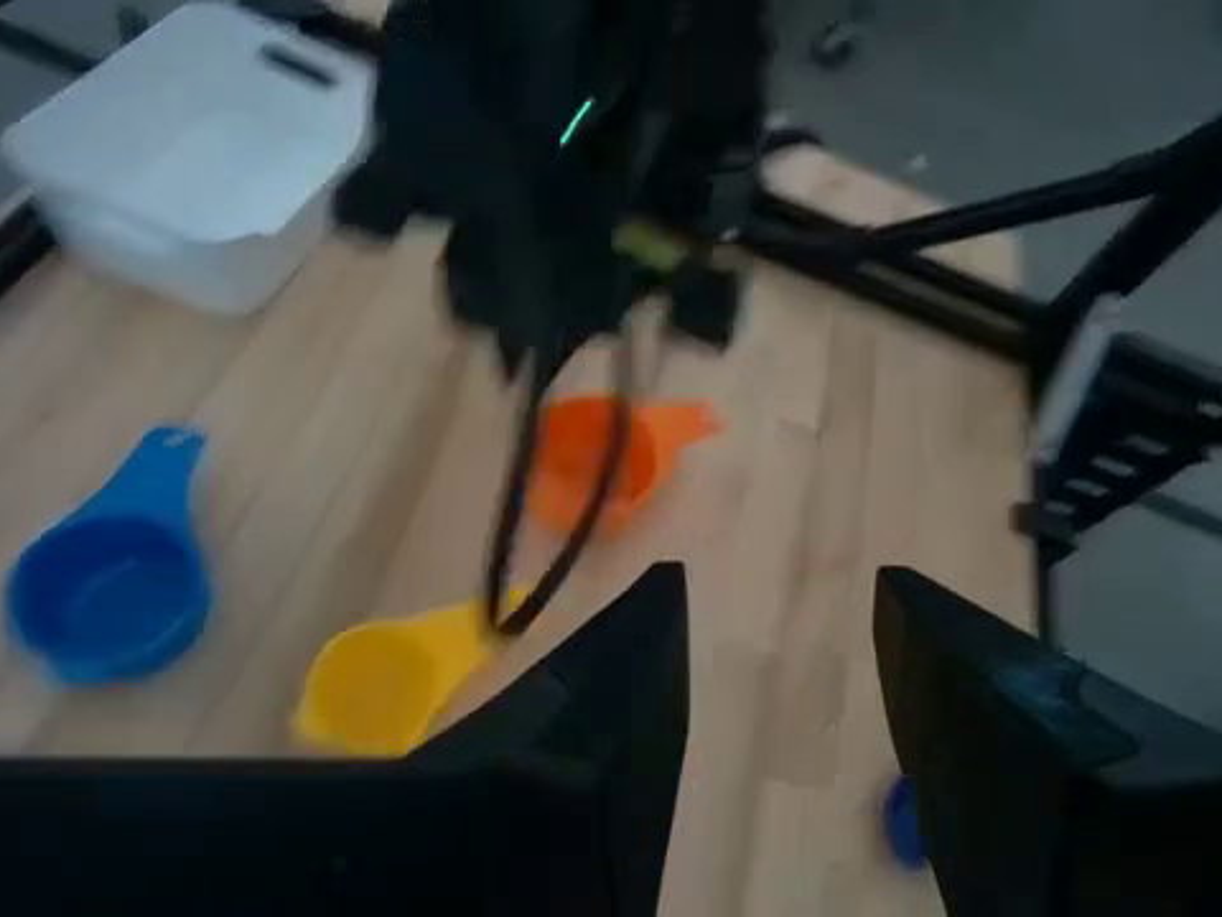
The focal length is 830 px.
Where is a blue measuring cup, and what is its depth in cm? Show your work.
Position in the image: (110, 582)
Edge pixels: (82, 506), (199, 629)
Apparent span = sqrt((199 - 82)**2 + (629 - 506)**2) = 170 px
Real span ~ 8.4 cm
Distance from the camera = focal length * real span / apparent span = 830 * 8.4 / 170 = 41.0 cm
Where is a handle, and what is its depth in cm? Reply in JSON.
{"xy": [148, 485], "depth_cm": 42.3}
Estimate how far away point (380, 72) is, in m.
0.235
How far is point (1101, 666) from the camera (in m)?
1.743
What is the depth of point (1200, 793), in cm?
4.8
